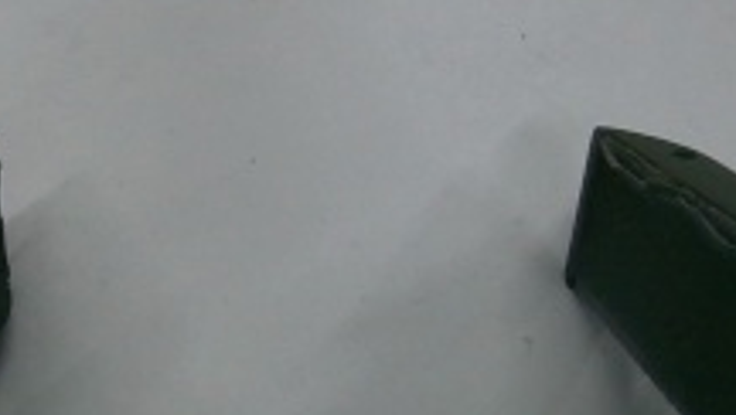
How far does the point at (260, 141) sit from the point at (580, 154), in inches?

Close to 1.9 inches.

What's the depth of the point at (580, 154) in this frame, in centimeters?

12.0 centimeters, roughly.

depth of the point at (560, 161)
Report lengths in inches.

Close to 4.7 inches.

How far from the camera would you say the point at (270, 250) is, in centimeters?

10.5 centimeters or so.

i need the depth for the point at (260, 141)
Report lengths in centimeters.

11.2 centimeters, roughly.

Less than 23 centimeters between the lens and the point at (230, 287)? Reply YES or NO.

YES

